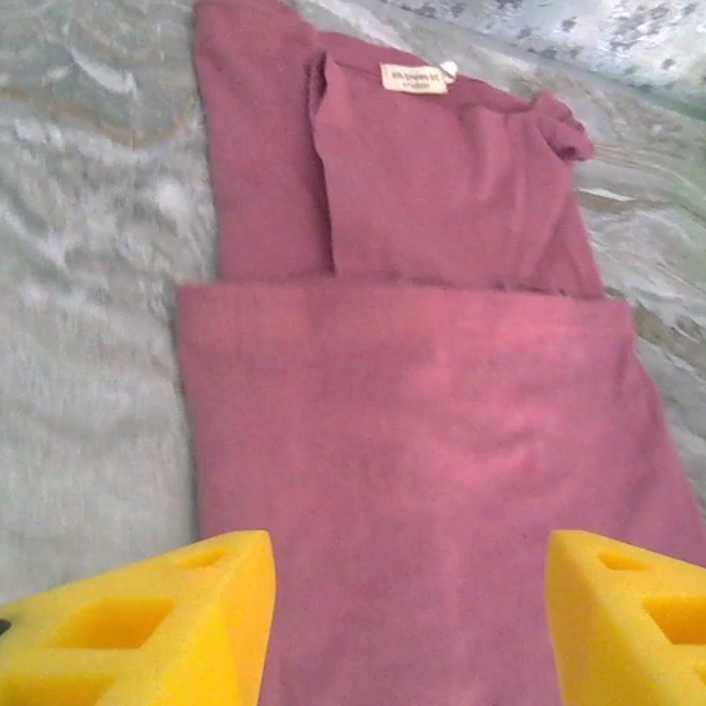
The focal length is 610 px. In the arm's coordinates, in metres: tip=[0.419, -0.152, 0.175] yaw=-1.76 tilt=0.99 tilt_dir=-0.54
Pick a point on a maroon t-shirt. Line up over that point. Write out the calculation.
Maroon t-shirt: pixel (424, 429)
Going straight down, the gripper lands at: (211, 605)
Offset right in the image ≈ 0.086 m
Offset up in the image ≈ 0.078 m
Image right, in the arm's axes = (cos(yaw), sin(yaw)) = (cos(-1.76), sin(-1.76)) = (-0.188, -0.982)
Image up, in the arm's axes = (-sin(yaw), cos(yaw)) = (0.982, -0.188)
Move = offset right × image right + offset up × image up = 0.086 × (-0.188, -0.982) + 0.078 × (0.982, -0.188) = (0.060, -0.099) m
Goal = tip + move = (0.419, -0.152) + (0.060, -0.099) = (0.479, -0.251) m
Length of the move = √(0.060² + (-0.099)²) = 0.116 m
Lined up before moving (within 0.02 m)? 0.116 ≥ 0.02, so no
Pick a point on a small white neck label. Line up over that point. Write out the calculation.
Small white neck label: pixel (413, 79)
Going straight down, the gripper lands at: (211, 605)
Offset right in the image ≈ 0.079 m
Offset up in the image ≈ 0.299 m
Image right, in the arm's axes = (cos(yaw), sin(yaw)) = (cos(-1.76), sin(-1.76)) = (-0.188, -0.982)
Image up, in the arm's axes = (-sin(yaw), cos(yaw)) = (0.982, -0.188)
Move = offset right × image right + offset up × image up = 0.079 × (-0.188, -0.982) + 0.299 × (0.982, -0.188) = (0.279, -0.134) m
Goal = tip + move = (0.419, -0.152) + (0.279, -0.134) = (0.698, -0.286) m
Length of the move = √(0.279² + (-0.134)²) = 0.310 m
Lined up before moving (within 0.02 m)? 0.310 ≥ 0.02, so no
